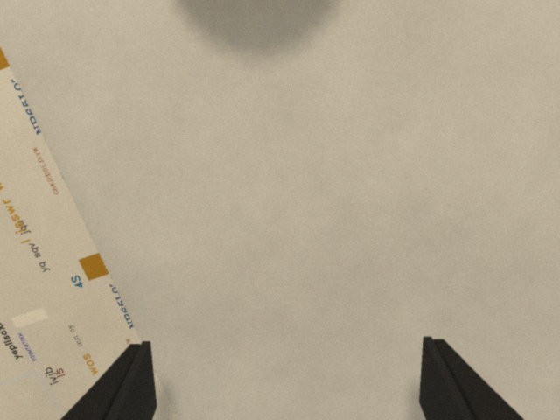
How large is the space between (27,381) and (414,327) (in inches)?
3.96

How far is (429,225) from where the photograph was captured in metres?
0.129

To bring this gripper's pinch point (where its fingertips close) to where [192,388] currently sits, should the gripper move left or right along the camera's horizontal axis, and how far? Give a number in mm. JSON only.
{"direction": "left", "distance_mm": 24}

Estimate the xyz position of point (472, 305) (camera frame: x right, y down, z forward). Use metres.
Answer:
(0.048, 0.024, 0.135)

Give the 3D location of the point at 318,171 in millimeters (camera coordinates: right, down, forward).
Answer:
(9, -9, 125)

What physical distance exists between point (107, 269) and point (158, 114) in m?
0.040

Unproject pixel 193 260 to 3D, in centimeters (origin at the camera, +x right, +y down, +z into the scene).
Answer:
(-2.1, 1.2, 13.0)

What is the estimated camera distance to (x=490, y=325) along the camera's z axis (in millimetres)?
137

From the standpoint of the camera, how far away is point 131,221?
127 millimetres

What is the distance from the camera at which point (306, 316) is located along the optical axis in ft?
0.444

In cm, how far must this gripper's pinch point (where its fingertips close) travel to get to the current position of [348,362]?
2.5

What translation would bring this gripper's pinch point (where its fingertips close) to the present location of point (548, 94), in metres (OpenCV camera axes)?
(0.059, -0.062, 0.000)

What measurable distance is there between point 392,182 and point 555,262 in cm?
4.6

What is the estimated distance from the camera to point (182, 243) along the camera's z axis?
0.424 feet

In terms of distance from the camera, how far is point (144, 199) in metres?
0.126

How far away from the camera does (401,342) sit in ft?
0.452

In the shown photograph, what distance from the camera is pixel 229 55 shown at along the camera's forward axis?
117 mm

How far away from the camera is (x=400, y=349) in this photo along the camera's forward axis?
0.454 feet

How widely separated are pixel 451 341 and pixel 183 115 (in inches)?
3.46
